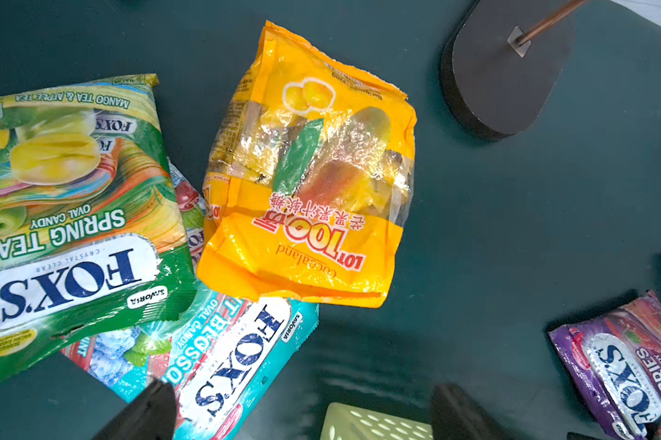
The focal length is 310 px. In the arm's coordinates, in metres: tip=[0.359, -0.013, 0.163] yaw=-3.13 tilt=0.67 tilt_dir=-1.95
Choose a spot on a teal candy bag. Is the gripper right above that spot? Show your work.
Teal candy bag: pixel (234, 364)
Going straight down, the gripper lands at: (250, 329)
Error right in the image ≈ -0.009 m
Error up in the image ≈ -0.022 m
Image right, in the arm's axes = (cos(yaw), sin(yaw)) = (cos(-3.13), sin(-3.13)) = (-1.000, -0.012)
Image up, in the arm's axes = (-sin(yaw), cos(yaw)) = (0.012, -1.000)
Move = error right · image right + error up · image up = -0.009 · (-1.000, -0.012) + (-0.022) · (0.012, -1.000) = (0.009, 0.022) m
Target = tip + move = (0.359, -0.013) + (0.009, 0.022) = (0.368, 0.009) m
Distance to move = √(0.009² + 0.022²) = 0.024 m
Lined up (within 0.02 m)? 0.024 ≥ 0.02, so no
